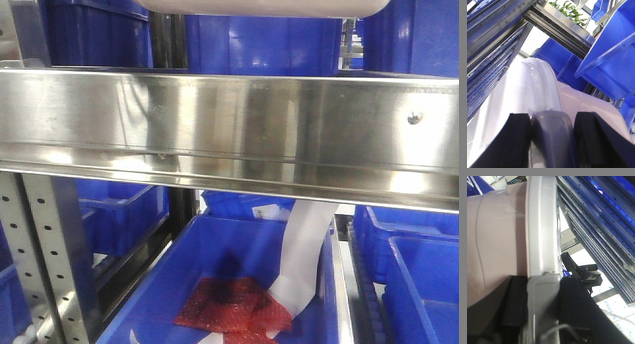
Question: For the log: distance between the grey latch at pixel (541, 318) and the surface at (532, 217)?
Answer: Approx. 53 mm.

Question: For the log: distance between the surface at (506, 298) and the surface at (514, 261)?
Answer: Approx. 29 mm.

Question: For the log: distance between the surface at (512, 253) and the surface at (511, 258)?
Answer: Approx. 3 mm.

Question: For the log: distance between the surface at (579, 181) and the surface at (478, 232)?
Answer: Approx. 664 mm.

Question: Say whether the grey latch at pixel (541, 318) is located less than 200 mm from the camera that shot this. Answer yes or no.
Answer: Yes.

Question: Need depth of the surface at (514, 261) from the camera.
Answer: Approx. 111 mm.

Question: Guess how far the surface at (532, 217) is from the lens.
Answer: Approx. 96 mm.

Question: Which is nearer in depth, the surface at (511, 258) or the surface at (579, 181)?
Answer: The surface at (511, 258).

